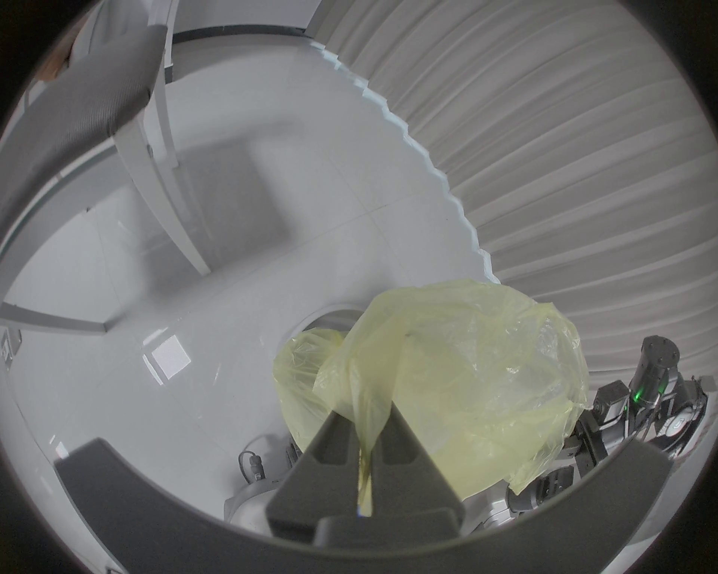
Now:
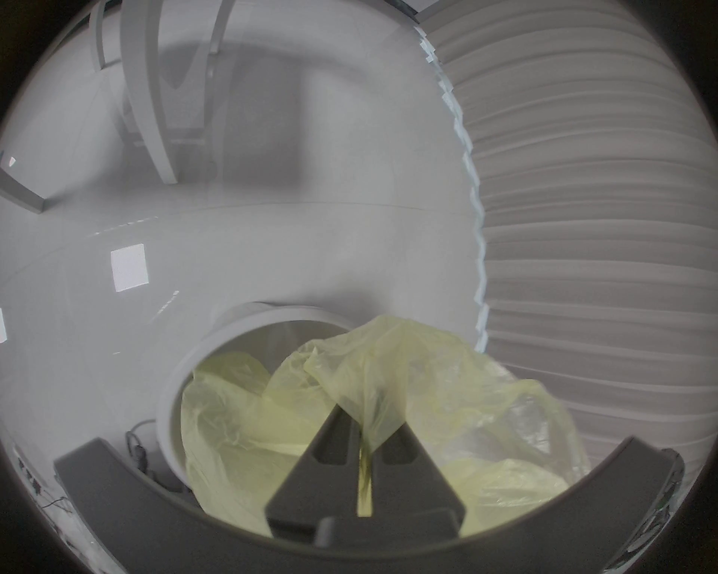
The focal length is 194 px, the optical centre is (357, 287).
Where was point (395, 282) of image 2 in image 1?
[390, 270]
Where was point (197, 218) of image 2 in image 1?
[235, 289]
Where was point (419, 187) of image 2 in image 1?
[377, 188]
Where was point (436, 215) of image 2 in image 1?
[402, 201]
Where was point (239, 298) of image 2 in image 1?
[286, 328]
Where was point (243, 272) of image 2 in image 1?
[281, 310]
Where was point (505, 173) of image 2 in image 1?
[446, 133]
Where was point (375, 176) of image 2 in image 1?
[339, 200]
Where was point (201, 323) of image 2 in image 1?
[268, 355]
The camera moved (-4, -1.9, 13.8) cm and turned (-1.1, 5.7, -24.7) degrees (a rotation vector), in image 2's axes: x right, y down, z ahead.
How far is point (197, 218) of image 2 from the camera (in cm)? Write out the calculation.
Match in image 1: (235, 289)
Lens distortion: too large to triangulate
Depth ≈ 26.2 cm
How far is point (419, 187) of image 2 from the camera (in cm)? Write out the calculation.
Match in image 1: (377, 188)
Lens distortion: too large to triangulate
Depth ≈ 61.5 cm
